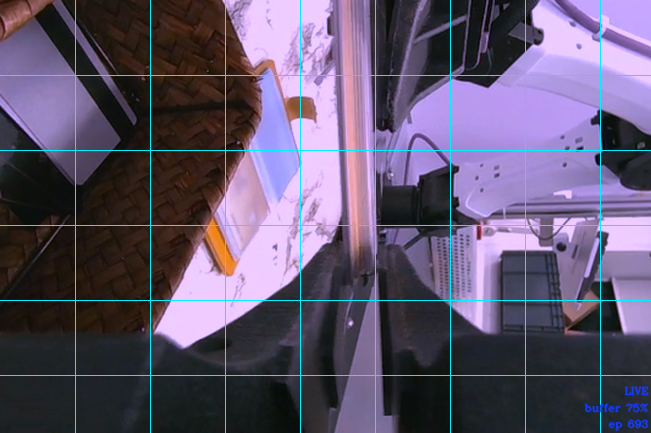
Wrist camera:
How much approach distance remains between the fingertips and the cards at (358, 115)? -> Approx. 0.8 cm.
